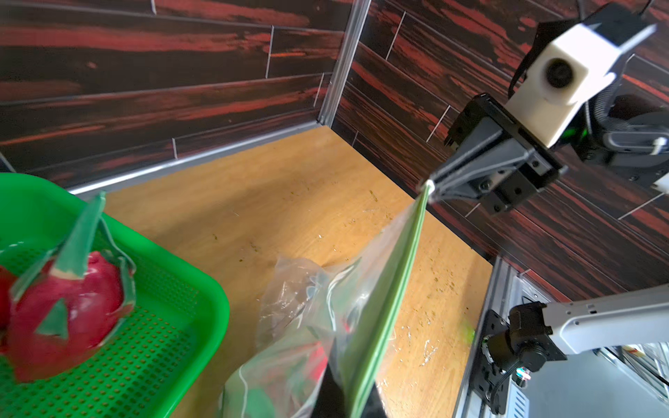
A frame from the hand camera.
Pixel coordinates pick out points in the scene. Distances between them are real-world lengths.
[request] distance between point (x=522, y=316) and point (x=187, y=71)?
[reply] About 30.1 inches
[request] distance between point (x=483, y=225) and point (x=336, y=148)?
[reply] About 20.3 inches
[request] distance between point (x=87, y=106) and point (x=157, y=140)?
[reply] About 4.7 inches
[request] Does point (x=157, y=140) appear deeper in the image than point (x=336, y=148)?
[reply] No
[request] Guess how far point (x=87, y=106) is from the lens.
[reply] About 14.3 inches
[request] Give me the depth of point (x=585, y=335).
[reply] About 14.4 inches
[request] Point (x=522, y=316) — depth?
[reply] About 17.5 inches
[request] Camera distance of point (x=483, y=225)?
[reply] About 28.2 inches
